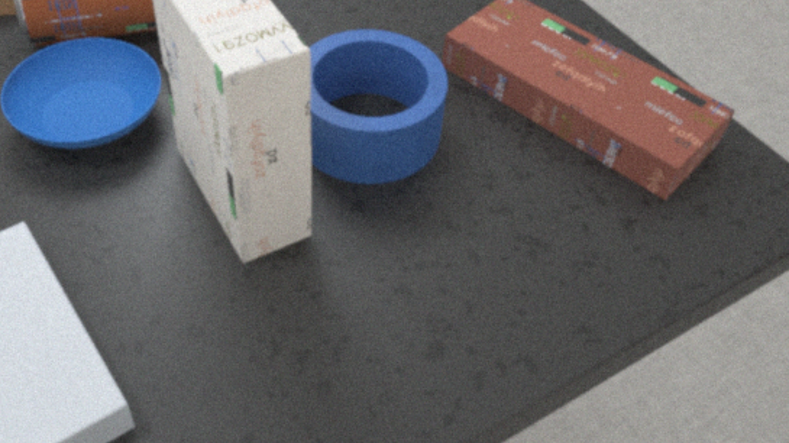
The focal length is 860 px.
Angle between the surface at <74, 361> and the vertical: 90°
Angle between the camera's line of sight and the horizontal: 50°
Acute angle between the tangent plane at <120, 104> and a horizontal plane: 0°
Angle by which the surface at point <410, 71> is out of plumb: 0°
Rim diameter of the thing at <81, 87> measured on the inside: 0.102 m
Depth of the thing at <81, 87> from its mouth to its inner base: 0.021 m
